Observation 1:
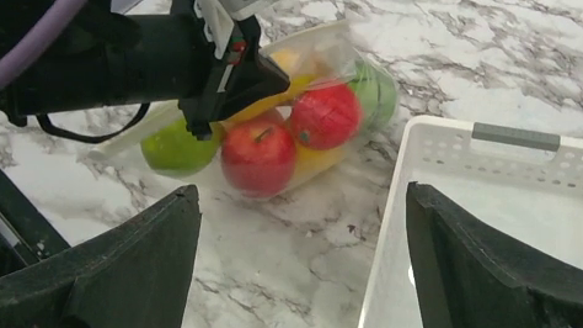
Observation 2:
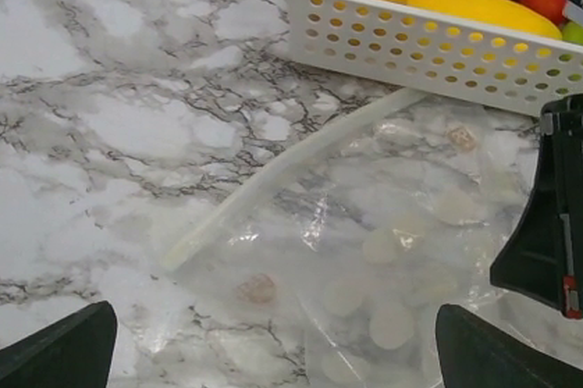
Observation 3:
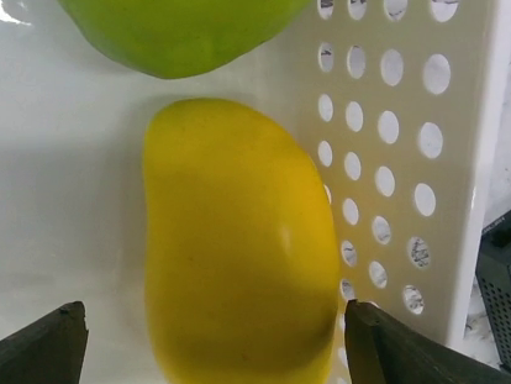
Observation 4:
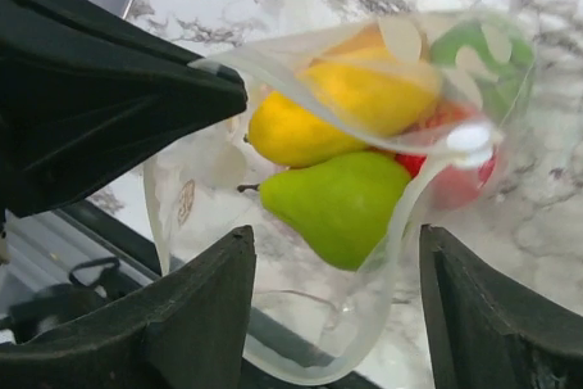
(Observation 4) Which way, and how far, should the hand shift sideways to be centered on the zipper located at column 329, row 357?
1.8 cm left

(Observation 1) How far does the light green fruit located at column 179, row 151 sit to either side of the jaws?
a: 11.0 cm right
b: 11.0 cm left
b

